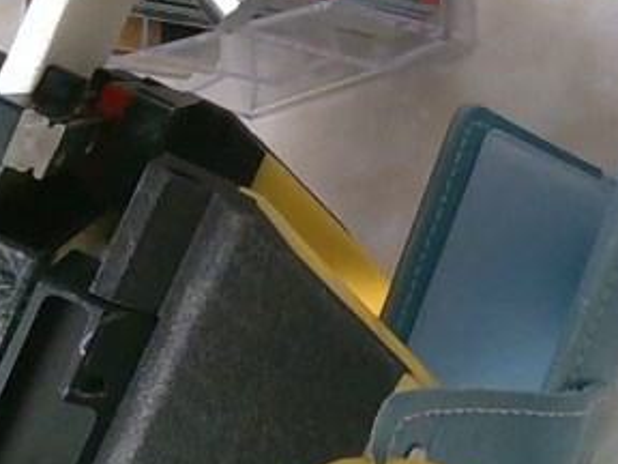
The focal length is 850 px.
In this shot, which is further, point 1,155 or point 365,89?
point 365,89

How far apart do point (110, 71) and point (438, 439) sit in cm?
9.4

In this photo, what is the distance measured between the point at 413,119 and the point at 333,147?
32 millimetres

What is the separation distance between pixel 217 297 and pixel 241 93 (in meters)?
0.207

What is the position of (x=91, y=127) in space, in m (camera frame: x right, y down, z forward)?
(-0.039, -0.019, 0.154)

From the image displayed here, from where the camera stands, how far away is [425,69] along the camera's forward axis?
10.26 inches

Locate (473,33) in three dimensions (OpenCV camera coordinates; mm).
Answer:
(50, -60, 251)

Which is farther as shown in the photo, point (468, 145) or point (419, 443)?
point (468, 145)

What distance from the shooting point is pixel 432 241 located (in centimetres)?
19.1

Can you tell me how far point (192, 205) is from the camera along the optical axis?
119 millimetres

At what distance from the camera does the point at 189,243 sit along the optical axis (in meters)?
0.120

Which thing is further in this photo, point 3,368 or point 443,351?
point 443,351

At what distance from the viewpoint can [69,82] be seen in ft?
0.482

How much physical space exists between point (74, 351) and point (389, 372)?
0.045 meters

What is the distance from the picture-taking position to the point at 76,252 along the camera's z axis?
13.6cm

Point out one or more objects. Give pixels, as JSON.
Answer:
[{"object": "clear box", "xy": [337, 46]}]

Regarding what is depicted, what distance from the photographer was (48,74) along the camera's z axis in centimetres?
14.6

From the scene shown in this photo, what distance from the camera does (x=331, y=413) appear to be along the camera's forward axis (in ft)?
0.396
